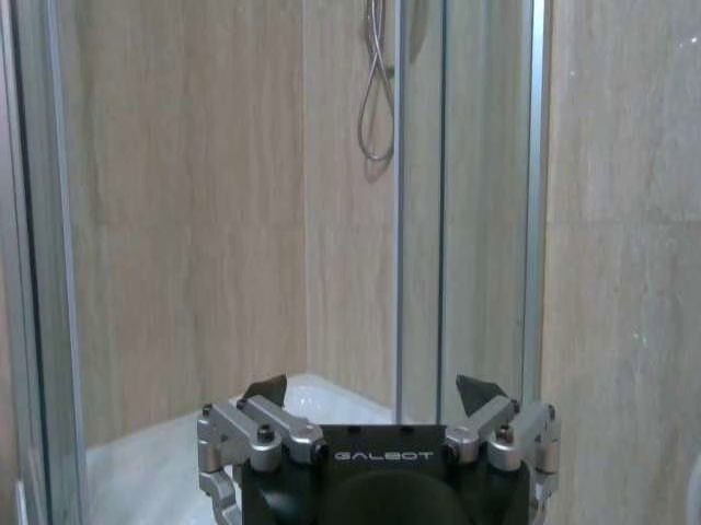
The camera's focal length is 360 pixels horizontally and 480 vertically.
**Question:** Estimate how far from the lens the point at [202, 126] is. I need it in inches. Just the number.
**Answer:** 41.1

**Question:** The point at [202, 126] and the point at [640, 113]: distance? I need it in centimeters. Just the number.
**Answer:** 106.6

